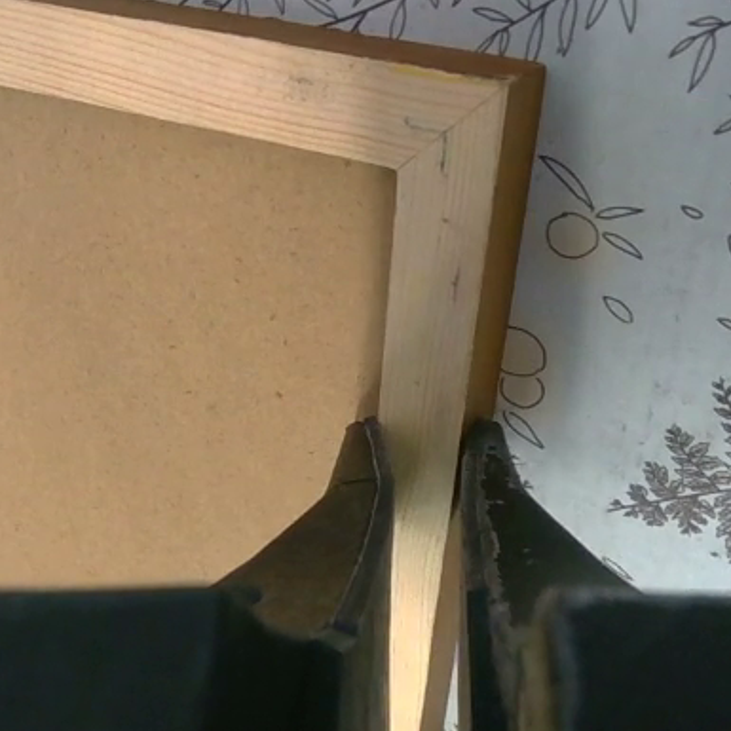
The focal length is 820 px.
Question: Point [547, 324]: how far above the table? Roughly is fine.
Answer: 0cm

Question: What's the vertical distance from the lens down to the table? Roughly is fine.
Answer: 13cm

